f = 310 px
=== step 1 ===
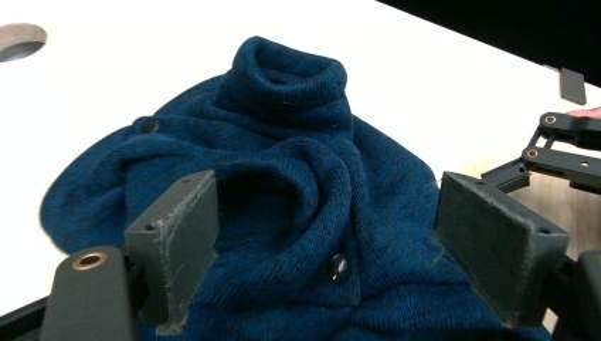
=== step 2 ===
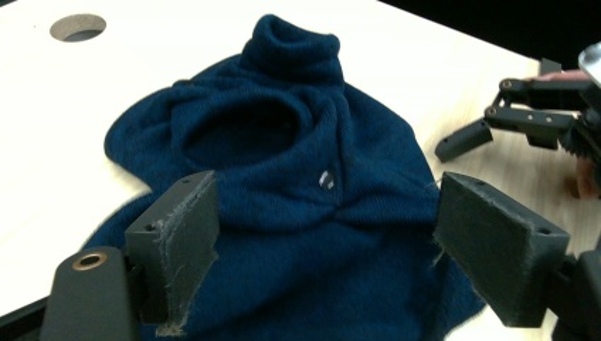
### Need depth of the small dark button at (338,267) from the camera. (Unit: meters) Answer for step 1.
The distance from the camera to the small dark button at (338,267) is 0.133 metres.

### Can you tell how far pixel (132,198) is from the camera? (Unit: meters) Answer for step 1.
Along the camera's viewing axis, pixel (132,198) is 0.139 metres out.

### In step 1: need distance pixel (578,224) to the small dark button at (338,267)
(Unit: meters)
The actual distance between pixel (578,224) and the small dark button at (338,267) is close to 0.195 metres.

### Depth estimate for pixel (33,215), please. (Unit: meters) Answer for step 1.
From the lens, pixel (33,215) is about 0.170 metres away.

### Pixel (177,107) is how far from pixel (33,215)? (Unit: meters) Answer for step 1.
The estimated distance from pixel (177,107) to pixel (33,215) is 0.100 metres.

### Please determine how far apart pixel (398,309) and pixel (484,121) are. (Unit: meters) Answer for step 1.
The estimated distance from pixel (484,121) to pixel (398,309) is 0.197 metres.

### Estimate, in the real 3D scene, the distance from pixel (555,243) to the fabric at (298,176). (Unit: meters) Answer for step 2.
As the crow flies, pixel (555,243) to the fabric at (298,176) is 0.118 metres.

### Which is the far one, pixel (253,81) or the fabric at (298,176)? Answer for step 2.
Looking at pixel (253,81) and the fabric at (298,176), the one further back is pixel (253,81).

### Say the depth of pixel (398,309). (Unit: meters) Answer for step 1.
The camera is separated from pixel (398,309) by 0.130 metres.

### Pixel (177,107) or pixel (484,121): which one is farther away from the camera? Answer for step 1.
Between pixel (177,107) and pixel (484,121), the more distant from the lens is pixel (484,121).

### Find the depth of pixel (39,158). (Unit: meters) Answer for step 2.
Pixel (39,158) sits 0.214 metres from the camera.

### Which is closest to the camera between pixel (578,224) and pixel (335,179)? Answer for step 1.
Depth-wise, of pixel (578,224) and pixel (335,179), the nearer is pixel (335,179).

